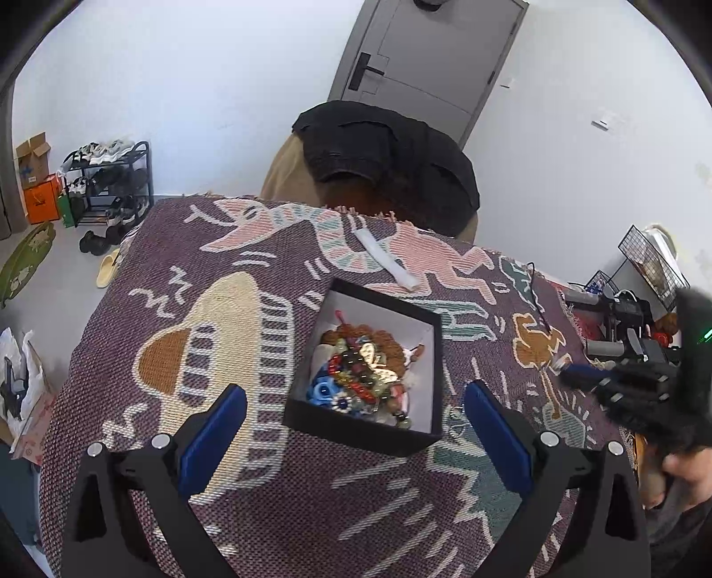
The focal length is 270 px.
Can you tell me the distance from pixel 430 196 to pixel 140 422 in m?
0.631

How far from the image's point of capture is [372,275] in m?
0.343

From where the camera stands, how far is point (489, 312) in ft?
1.223

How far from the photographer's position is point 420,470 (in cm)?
19.5

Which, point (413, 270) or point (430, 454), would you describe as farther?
point (413, 270)

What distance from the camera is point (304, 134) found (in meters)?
0.447

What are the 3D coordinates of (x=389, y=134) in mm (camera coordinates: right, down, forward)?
(71, -364, 502)

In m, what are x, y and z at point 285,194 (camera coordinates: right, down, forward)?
(-0.136, -0.210, 0.483)

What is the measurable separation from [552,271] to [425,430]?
3.476ft

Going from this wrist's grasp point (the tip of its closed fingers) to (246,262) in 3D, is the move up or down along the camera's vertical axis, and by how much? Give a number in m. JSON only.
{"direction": "up", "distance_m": 0.084}

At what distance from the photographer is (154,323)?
0.203 meters

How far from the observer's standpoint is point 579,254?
2.525ft

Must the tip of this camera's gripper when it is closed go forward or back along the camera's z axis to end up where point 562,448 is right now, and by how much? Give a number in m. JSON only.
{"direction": "back", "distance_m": 0.073}

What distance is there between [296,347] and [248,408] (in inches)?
2.87

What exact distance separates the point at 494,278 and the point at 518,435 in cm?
43.0

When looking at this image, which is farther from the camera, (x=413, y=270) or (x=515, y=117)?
(x=515, y=117)

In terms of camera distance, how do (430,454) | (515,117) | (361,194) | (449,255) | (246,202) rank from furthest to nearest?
(515,117) → (361,194) → (449,255) → (246,202) → (430,454)

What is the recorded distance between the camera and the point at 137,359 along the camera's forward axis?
176 mm

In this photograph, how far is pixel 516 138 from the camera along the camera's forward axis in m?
1.028

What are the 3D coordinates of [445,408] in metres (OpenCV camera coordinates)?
(0.088, 0.102, 0.244)

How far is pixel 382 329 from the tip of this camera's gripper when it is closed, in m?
0.129

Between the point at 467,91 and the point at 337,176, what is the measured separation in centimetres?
141.9

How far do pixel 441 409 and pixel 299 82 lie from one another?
1.564 metres

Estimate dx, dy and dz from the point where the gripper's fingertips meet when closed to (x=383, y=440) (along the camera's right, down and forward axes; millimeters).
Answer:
(19, 60, 43)

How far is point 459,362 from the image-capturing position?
29.0cm

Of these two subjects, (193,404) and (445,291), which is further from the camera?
(445,291)

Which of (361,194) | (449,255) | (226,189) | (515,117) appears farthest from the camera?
(226,189)
